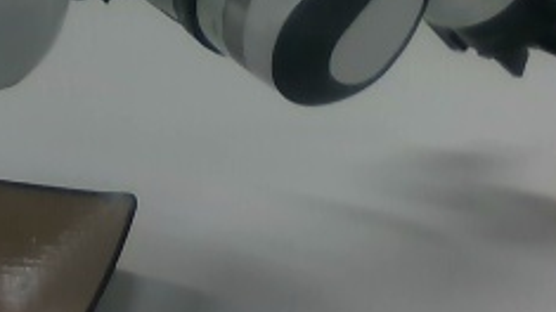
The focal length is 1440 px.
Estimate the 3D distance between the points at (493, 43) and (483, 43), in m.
0.006
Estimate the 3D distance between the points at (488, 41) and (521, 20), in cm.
2.8
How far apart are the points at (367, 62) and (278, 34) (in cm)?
5.6
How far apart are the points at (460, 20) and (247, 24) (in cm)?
15.4
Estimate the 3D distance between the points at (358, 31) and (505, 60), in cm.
27.9
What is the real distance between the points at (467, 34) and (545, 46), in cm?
6.1
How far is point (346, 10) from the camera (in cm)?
77.4
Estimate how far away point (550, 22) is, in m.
0.903
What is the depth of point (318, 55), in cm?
77.9
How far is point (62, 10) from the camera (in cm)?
67.5
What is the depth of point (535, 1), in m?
0.886
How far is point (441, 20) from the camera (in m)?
0.880
